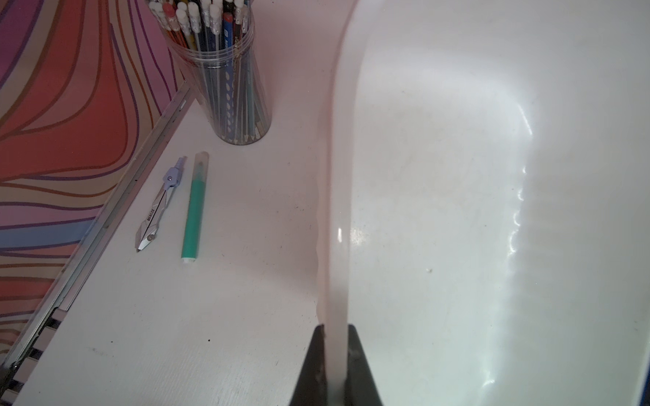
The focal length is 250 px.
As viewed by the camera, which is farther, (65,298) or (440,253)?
(65,298)

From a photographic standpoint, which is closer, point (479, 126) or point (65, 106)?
point (479, 126)

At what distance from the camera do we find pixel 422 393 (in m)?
0.159

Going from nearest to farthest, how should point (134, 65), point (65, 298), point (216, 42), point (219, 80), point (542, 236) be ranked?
point (542, 236), point (216, 42), point (219, 80), point (65, 298), point (134, 65)

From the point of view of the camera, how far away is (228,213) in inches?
12.85

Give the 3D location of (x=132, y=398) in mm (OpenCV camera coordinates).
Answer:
(-203, 194, 264)

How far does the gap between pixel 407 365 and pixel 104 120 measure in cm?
41.7

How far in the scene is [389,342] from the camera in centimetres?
14.9

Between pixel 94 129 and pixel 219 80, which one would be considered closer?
pixel 219 80

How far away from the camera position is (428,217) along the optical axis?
0.146m

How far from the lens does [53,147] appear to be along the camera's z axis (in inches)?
10.83

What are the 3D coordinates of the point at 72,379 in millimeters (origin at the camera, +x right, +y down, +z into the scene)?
(-266, 174, 264)

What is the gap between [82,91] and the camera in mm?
284

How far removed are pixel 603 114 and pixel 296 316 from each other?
0.995 feet

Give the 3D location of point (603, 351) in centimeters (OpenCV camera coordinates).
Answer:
(16.1, 8.1, 13.8)

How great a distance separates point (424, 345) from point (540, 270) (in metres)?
0.086

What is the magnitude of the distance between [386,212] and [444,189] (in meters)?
0.038

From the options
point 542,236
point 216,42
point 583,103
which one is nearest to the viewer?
point 583,103

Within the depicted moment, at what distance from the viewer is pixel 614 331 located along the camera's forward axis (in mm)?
136

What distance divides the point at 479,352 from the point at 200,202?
0.326 m

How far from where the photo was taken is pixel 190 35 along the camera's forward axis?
20.4cm

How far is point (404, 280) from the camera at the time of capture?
0.484ft

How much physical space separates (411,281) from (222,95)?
0.845 ft
